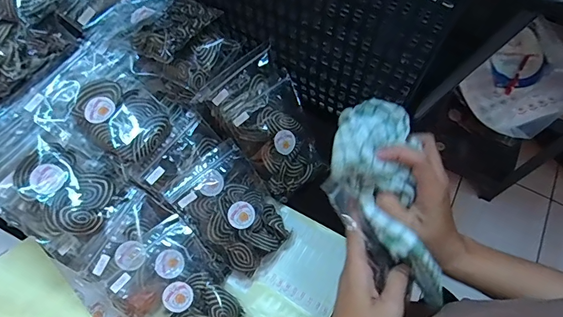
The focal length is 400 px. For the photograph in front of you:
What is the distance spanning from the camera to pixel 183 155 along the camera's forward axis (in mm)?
445

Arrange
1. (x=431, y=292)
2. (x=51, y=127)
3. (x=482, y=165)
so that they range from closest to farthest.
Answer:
(x=431, y=292)
(x=51, y=127)
(x=482, y=165)

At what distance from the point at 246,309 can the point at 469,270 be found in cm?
23.6

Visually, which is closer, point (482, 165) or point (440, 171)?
point (440, 171)

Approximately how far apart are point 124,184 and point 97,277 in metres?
0.10

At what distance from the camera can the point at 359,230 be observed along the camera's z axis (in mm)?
334

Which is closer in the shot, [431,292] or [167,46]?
[431,292]

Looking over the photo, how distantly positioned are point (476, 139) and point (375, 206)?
115.7 centimetres

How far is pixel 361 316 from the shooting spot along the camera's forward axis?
0.30 meters

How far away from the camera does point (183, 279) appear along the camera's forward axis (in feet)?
1.38

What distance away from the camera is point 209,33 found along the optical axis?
1.473 feet

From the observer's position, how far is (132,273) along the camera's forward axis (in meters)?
0.41

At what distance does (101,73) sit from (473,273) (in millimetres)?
414

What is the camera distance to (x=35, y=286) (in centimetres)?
44.4

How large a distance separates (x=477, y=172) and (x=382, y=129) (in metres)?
1.14

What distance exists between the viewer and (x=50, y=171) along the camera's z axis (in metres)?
0.39

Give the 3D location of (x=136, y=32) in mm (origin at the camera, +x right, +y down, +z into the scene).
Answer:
(-153, -133, 430)

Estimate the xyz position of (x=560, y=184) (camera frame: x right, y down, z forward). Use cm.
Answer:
(97.9, 9.0, 139.0)

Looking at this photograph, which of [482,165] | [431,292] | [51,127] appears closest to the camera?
[431,292]

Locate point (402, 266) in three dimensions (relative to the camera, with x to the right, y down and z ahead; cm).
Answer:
(10.4, 9.2, 34.1)

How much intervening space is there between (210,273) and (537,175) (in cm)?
136.4

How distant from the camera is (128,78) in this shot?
1.434 feet
